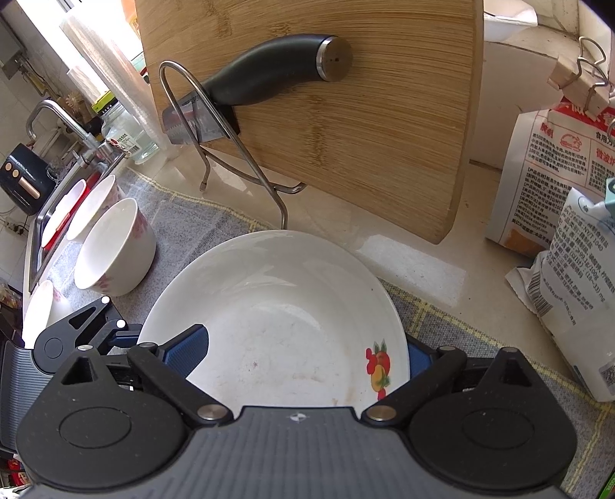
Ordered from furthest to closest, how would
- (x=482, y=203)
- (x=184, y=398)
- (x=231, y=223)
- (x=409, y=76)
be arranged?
(x=231, y=223), (x=482, y=203), (x=409, y=76), (x=184, y=398)

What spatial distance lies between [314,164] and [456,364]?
0.119m

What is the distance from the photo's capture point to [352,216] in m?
0.205

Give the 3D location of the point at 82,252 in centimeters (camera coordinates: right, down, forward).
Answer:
(-24.5, -1.2, 25.8)

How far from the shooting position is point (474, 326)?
0.447 feet

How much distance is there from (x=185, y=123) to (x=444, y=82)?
0.215 metres

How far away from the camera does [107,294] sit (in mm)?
237

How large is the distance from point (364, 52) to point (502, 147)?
0.143 meters

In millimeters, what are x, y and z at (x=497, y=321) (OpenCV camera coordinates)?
(114, 33, 132)

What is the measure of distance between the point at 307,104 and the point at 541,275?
5.77 inches

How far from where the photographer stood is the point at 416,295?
0.524ft

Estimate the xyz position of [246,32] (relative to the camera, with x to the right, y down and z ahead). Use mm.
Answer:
(-29, -132, 122)

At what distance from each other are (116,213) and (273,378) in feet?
0.818

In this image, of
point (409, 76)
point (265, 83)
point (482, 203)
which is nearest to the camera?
point (409, 76)

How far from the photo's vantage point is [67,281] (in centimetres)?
34.9

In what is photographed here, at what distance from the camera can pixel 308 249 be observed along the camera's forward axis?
6.26 inches

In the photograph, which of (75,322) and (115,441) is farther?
(75,322)

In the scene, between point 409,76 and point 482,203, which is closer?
point 409,76

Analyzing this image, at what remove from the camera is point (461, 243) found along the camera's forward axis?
0.538ft

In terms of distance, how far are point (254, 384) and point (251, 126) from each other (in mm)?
165

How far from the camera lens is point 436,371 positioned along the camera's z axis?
2.84 inches

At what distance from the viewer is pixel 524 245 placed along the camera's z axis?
0.130 meters
